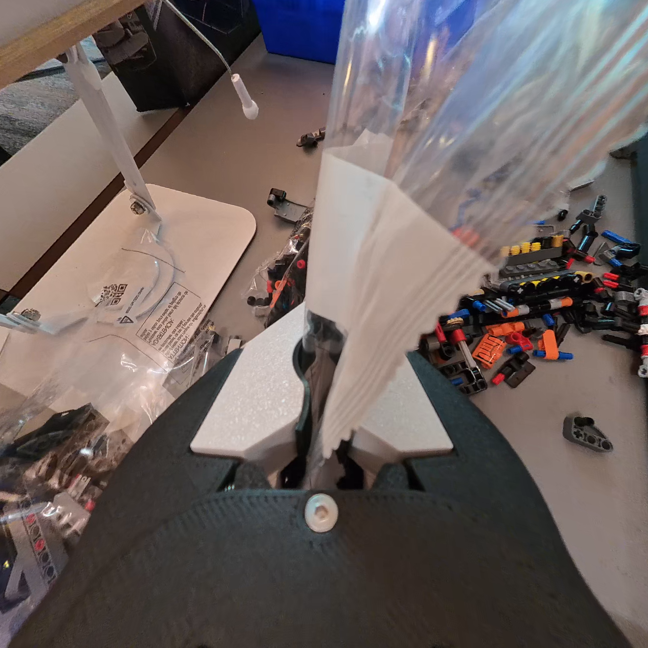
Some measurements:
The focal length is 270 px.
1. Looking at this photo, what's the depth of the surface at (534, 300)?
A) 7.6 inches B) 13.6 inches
A
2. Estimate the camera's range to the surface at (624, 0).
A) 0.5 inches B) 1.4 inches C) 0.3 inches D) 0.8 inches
B
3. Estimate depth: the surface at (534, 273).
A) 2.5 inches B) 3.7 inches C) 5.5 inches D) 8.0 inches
D
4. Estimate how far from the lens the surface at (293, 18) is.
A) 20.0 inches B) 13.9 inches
B
